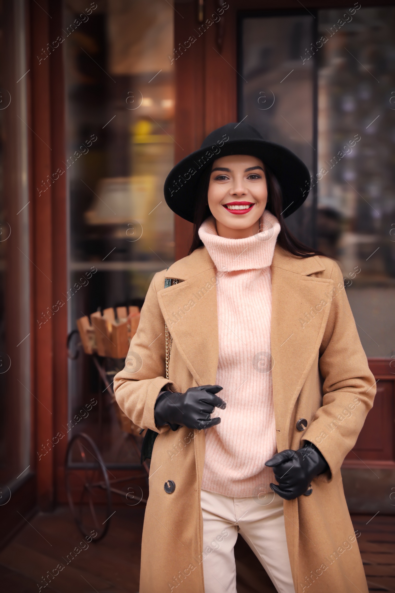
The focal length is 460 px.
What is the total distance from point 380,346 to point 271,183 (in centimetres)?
149

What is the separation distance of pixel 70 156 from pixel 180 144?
0.70 metres

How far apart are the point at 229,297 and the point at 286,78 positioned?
1.70 metres

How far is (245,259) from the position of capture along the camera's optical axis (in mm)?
1598

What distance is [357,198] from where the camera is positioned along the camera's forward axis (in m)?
2.75

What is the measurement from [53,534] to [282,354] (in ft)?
6.63

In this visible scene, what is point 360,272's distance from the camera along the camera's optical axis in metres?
2.77

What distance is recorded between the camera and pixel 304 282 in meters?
1.58

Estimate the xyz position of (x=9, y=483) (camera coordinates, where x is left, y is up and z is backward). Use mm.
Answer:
(1118, -1109, -2744)

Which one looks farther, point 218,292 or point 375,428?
point 375,428

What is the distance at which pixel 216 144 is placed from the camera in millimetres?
1604

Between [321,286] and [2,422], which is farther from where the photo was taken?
[2,422]

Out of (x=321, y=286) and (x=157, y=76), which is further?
(x=157, y=76)

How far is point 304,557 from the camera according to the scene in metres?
1.48

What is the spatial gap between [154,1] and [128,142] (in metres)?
0.83

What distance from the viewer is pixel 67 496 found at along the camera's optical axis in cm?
281

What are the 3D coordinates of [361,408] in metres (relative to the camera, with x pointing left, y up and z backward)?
(-0.54, -0.37, -1.51)

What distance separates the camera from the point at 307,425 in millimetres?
1521

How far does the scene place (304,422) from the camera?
4.93 ft

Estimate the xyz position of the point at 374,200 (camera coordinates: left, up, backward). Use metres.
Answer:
(-1.05, 0.57, -2.75)

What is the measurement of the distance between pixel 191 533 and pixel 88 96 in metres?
2.52
